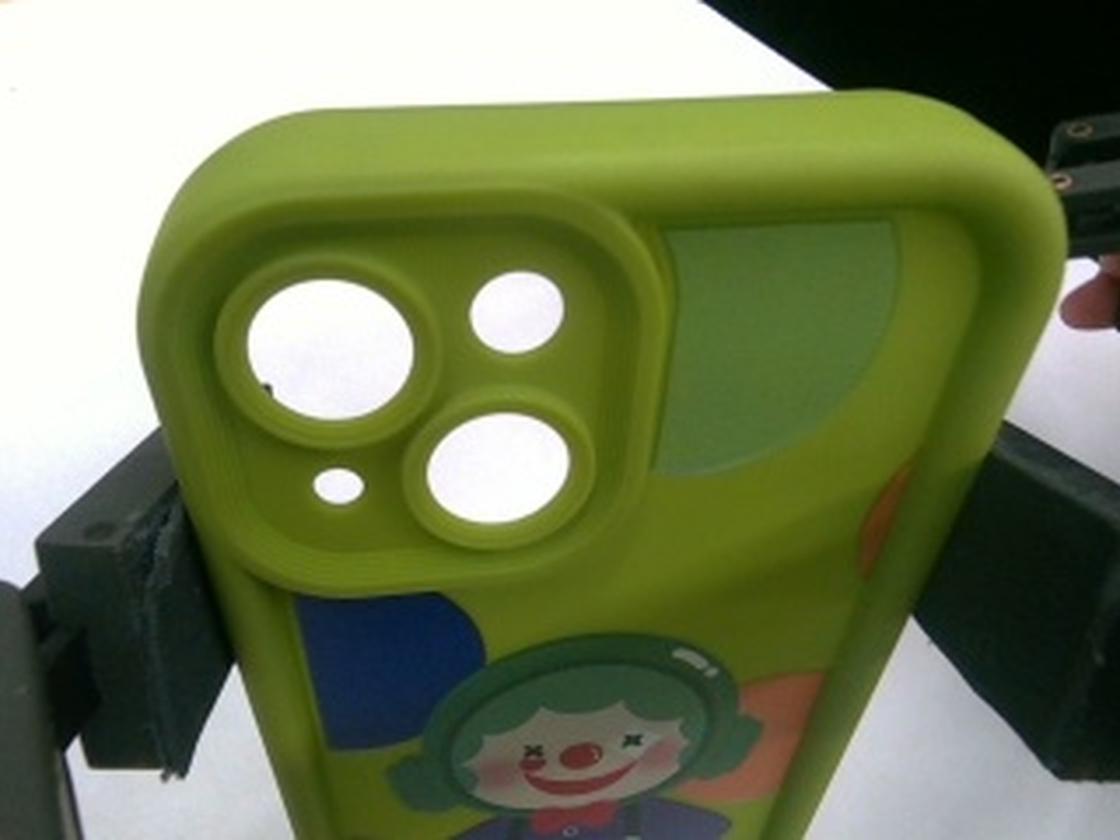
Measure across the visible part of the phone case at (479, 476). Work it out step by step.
Real size ≈ 7.5 cm
Edges: (185, 487), (979, 459)
Size in pixels = √((979 - 185)² + (487 - 459)²) = 794 px
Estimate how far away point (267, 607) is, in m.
0.076
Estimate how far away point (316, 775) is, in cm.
9.2
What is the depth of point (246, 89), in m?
0.308
